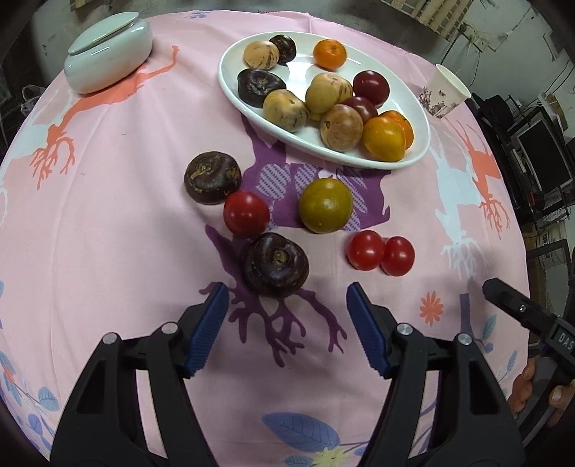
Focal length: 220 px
The distance between the lens and the spot at pixel (203, 290) is 14 centimeters.
Of the spot at pixel (321, 348) and the spot at pixel (397, 230), the one nearer the lens is the spot at pixel (321, 348).
From where the picture was taken, the spot at pixel (239, 333) is about 13 centimeters away.
Looking through the camera, the spot at pixel (249, 74) is about 17 centimeters away.
In camera coordinates, the spot at pixel (399, 310) has a depth of 16 centimeters.
